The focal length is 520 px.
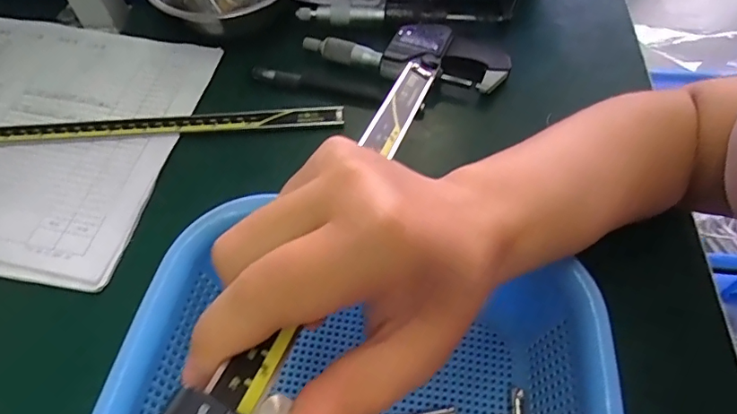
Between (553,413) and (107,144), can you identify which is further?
(107,144)

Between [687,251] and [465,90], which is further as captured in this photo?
[465,90]

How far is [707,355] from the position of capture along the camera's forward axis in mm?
304

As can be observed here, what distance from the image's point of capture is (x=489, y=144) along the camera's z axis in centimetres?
39.0

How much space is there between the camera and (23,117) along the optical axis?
1.278 feet

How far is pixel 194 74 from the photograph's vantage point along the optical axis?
0.408 metres

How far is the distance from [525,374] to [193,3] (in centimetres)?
36.9

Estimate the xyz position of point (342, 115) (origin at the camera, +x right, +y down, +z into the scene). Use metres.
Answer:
(-0.019, -0.068, 0.382)

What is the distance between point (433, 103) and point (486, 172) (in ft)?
0.619

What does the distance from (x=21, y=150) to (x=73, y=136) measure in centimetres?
3.6

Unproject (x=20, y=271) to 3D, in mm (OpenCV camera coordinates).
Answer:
(-220, 40, 327)

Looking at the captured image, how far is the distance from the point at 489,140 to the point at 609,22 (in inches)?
5.43

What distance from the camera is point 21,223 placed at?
0.342m

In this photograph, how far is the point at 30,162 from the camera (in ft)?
1.203

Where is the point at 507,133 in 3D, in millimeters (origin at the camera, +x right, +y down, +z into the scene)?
(103, -54, 386)

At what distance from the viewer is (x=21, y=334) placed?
19.88 inches

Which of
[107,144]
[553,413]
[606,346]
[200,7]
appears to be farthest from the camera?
[200,7]

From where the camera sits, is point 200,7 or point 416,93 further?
point 200,7

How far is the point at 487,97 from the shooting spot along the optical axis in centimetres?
38.6

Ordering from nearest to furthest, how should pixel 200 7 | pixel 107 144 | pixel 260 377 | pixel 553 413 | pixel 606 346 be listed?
pixel 260 377 < pixel 606 346 < pixel 553 413 < pixel 107 144 < pixel 200 7

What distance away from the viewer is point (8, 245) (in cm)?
33.4

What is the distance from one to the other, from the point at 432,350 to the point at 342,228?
5.2 centimetres

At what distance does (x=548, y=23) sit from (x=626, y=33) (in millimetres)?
64
